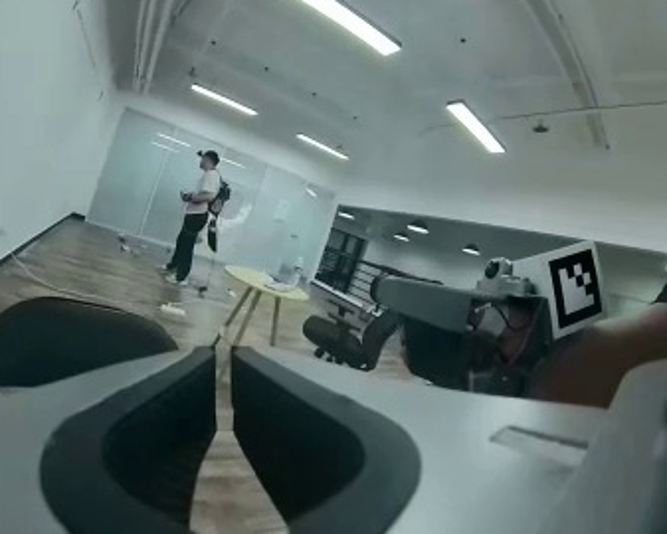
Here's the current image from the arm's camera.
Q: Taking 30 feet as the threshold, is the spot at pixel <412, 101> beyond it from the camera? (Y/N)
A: N
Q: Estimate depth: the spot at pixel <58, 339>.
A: 1.3 feet
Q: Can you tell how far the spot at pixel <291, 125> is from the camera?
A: 17.0 feet
